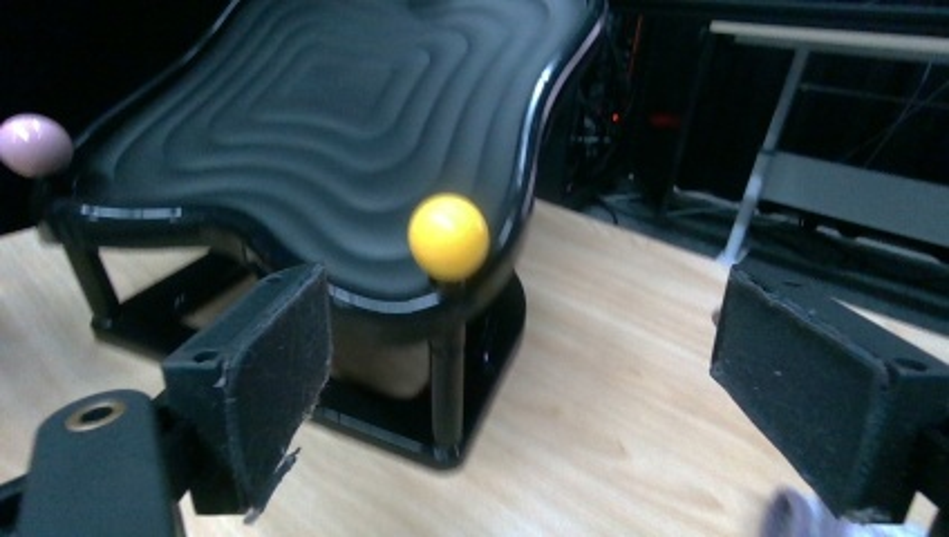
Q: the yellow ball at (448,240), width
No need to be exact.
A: 3 cm.
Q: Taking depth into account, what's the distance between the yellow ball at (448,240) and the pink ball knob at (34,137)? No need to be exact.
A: 25 cm.
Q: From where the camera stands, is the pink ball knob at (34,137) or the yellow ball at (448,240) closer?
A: The yellow ball.
